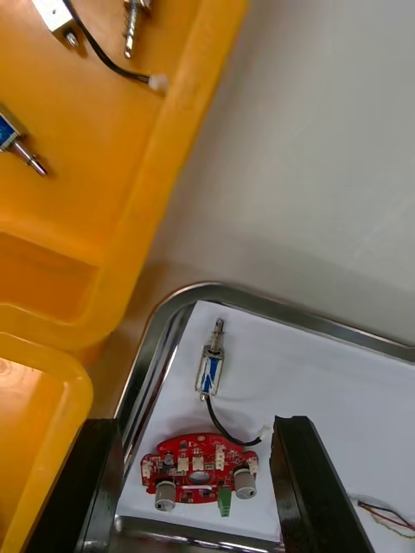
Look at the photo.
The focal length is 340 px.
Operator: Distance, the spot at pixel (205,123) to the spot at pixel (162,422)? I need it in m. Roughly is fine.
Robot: 0.21 metres
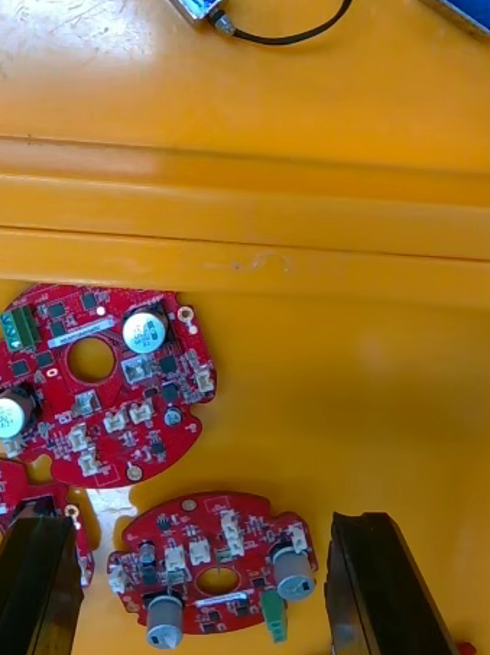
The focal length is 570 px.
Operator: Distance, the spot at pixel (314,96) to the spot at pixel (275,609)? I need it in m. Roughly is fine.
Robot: 0.22 metres
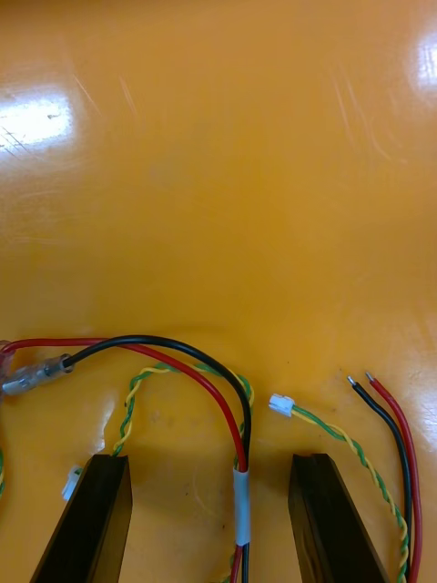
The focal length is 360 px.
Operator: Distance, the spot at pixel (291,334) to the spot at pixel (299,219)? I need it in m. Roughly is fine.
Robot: 0.03 metres
